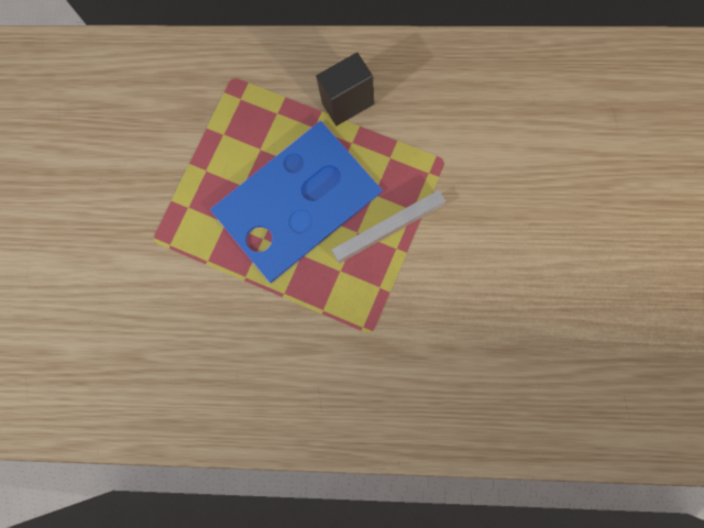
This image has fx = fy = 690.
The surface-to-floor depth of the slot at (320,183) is 1cm.
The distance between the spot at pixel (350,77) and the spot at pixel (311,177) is 15cm.
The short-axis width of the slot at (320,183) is 3cm.
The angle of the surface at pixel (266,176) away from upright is 90°.
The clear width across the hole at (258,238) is 4cm.
